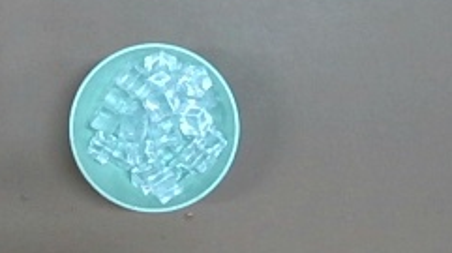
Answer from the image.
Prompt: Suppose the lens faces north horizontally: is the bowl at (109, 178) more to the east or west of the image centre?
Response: west

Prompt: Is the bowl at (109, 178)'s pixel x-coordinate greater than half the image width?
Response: no

